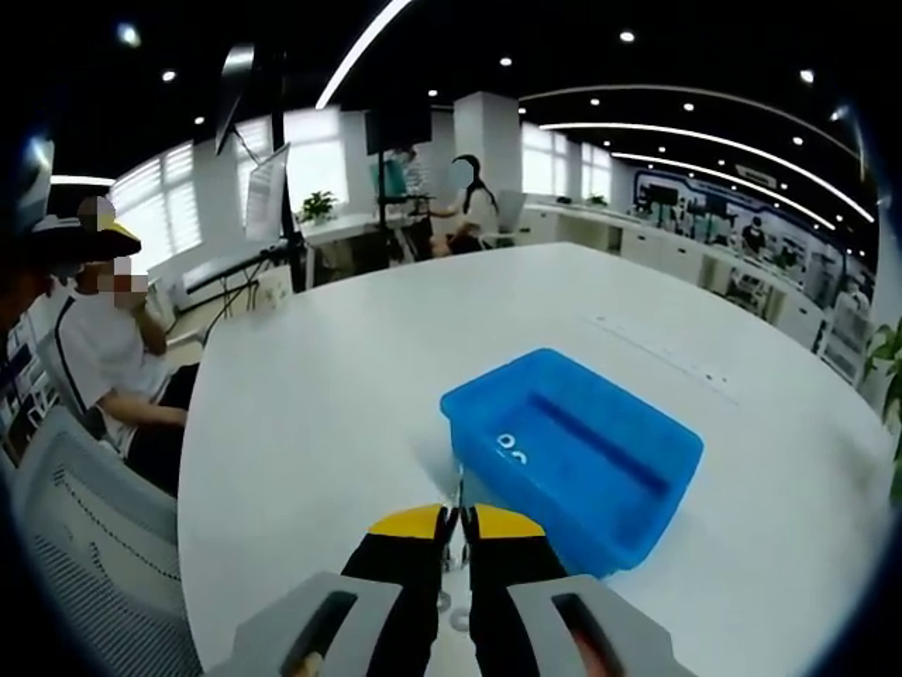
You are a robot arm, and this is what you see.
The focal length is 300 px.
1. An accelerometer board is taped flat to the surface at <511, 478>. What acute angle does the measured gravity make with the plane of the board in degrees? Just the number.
1
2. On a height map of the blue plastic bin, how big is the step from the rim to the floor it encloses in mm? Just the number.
49
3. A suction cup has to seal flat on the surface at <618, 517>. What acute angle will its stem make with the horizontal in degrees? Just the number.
90
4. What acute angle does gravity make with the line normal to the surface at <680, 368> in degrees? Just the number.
0
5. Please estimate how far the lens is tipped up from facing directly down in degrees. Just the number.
61
